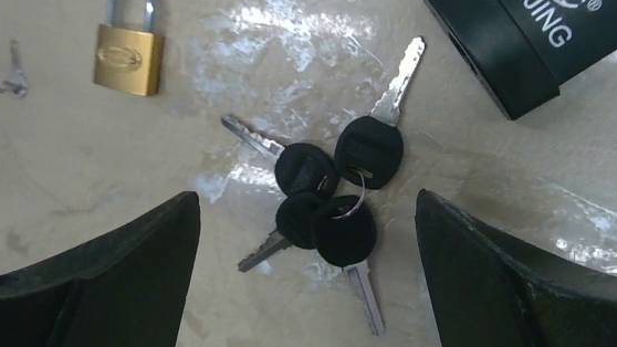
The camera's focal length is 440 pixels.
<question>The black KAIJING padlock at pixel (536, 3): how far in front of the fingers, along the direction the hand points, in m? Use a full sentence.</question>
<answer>The approach depth from the fingertips to the black KAIJING padlock at pixel (536, 3) is about 0.035 metres.</answer>
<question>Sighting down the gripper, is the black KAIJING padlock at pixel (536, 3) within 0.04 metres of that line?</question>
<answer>No.</answer>
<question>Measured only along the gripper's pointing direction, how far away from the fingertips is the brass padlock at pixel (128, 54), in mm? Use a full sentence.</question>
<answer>The along-axis distance from the fingertips to the brass padlock at pixel (128, 54) works out to 91 millimetres.</answer>
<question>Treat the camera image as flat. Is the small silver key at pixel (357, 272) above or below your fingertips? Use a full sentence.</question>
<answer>The small silver key at pixel (357, 272) appears below the fingertips in the camera image.</answer>
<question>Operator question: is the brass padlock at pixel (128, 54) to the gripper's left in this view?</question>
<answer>Yes.</answer>
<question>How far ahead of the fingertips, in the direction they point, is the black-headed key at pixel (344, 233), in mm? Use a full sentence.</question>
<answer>In the pointing direction, the distance still to close between the jaws and the black-headed key at pixel (344, 233) is 5 millimetres.</answer>
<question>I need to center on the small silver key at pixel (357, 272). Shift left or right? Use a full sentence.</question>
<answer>In this image, the small silver key at pixel (357, 272) sits on the gripper's right.</answer>
